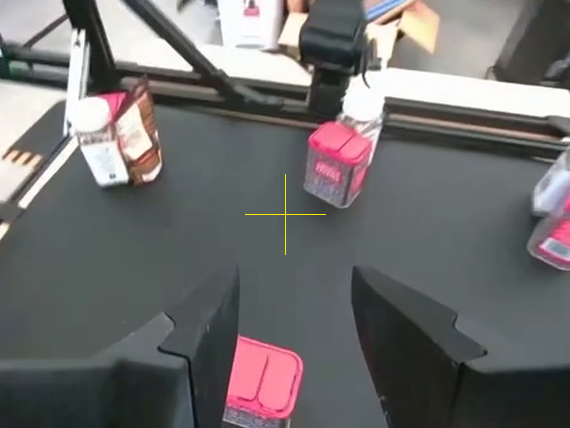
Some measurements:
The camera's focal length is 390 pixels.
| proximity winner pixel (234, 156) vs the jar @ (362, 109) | The jar @ (362, 109) |
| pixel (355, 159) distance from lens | 432 mm |
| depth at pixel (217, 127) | 582 mm |
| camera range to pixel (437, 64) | 2109 mm |
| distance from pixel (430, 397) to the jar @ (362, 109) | 411 mm |
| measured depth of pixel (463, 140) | 575 mm |
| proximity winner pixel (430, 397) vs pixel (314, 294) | Pixel (430, 397) |
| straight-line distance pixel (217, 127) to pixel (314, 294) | 304 mm |
